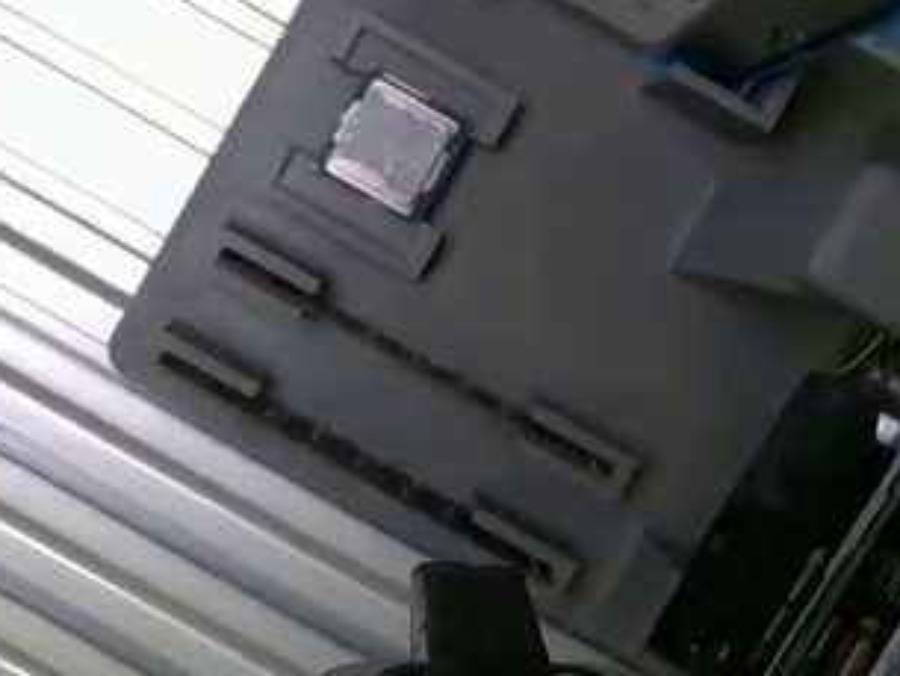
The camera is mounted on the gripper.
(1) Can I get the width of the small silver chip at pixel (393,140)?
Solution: It's about 1.4 in across.
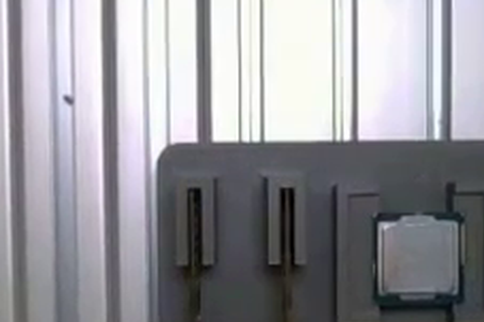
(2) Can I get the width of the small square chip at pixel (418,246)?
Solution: It's about 1.4 in across.
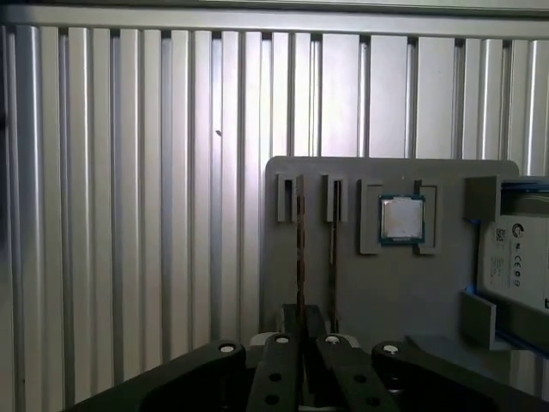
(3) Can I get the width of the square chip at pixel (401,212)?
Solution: It's about 1.4 in across.
